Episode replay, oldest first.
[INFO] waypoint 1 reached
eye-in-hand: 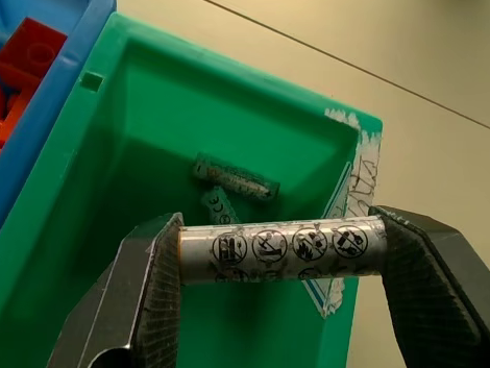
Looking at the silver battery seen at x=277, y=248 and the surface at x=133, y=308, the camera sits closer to the surface at x=133, y=308.
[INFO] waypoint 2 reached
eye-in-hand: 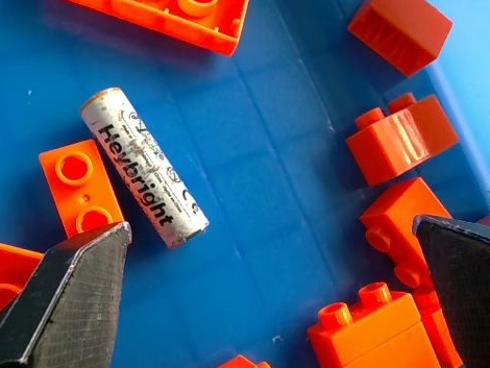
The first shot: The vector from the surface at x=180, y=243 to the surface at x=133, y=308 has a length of 3.5cm.
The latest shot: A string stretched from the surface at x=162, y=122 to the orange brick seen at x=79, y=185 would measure 3.4cm.
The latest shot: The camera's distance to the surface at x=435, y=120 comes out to 14.0cm.
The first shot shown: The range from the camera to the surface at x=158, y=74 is 16.2cm.
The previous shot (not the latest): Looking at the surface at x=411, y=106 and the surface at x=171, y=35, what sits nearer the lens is the surface at x=171, y=35.
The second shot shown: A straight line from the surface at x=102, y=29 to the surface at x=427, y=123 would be 10.8cm long.
